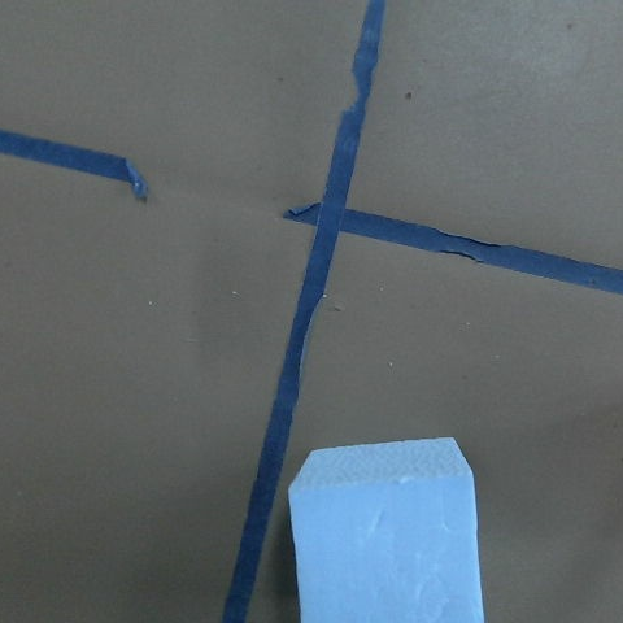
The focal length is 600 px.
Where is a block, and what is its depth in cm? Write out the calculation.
Pixel: (382, 512)
Opposite edges: (295, 544), (475, 529)
Apparent size = √((475 − 295)² + (544 − 529)²) = 181 px
Real size ≈ 5.7 cm
Distance from the camera = focal length × real size ÷ apparent size = 600 × 5.7 ÷ 181 = 18.9 cm
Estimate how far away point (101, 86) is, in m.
0.253
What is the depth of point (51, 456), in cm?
25.2
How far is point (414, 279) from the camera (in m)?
0.250
